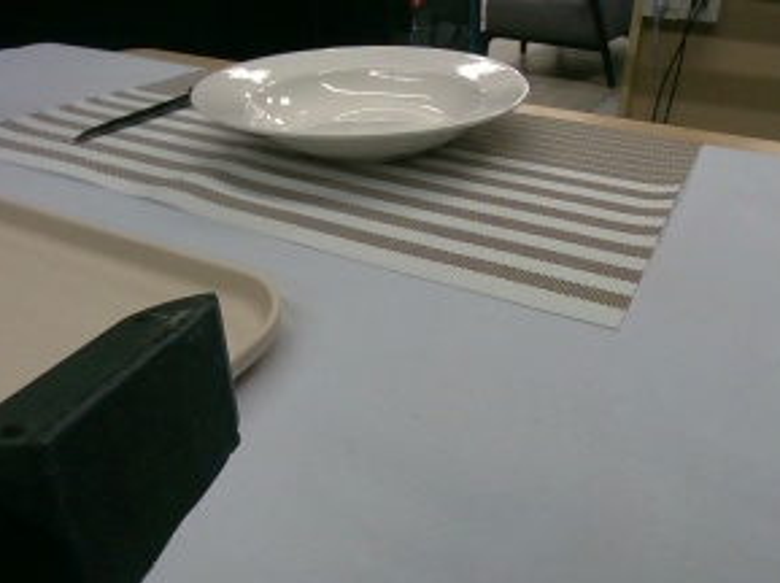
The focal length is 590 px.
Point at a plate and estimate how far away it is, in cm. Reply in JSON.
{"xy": [371, 103], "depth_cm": 43.4}
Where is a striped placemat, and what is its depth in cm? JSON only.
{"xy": [522, 214], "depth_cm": 30.8}
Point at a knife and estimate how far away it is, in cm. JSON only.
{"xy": [128, 122], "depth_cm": 41.6}
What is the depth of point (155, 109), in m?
0.436
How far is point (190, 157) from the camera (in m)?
0.363
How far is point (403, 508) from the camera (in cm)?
16.2
